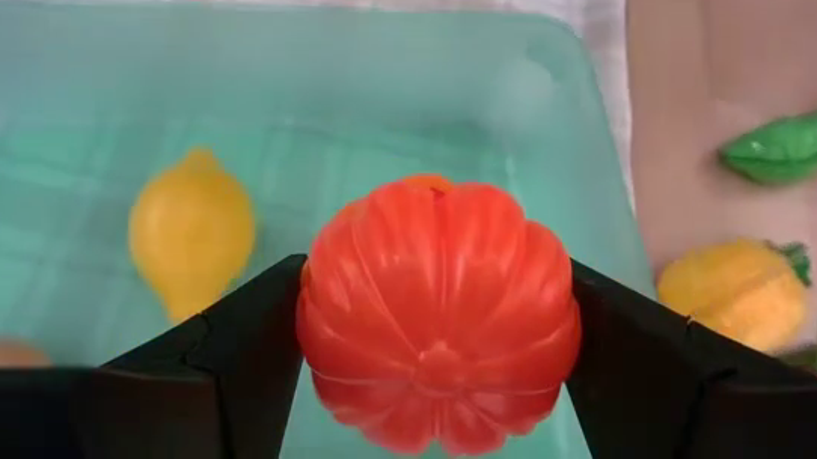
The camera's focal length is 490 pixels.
Sweeping the yellow fruit at x=192, y=218 closer to the orange pumpkin-shaped fruit at x=439, y=330: fingers go on which side of the yellow fruit at x=192, y=218, left or right, in the camera view? left
Suppose I flip the picture like a mirror. Where does the orange pumpkin-shaped fruit at x=439, y=330 land relative to the yellow fruit at x=192, y=218: right or left? left
For an observer way out past the orange pumpkin-shaped fruit at x=439, y=330 and the yellow fruit at x=192, y=218, facing the camera, which would be the background object, the orange pumpkin-shaped fruit at x=439, y=330 or the yellow fruit at x=192, y=218? the orange pumpkin-shaped fruit
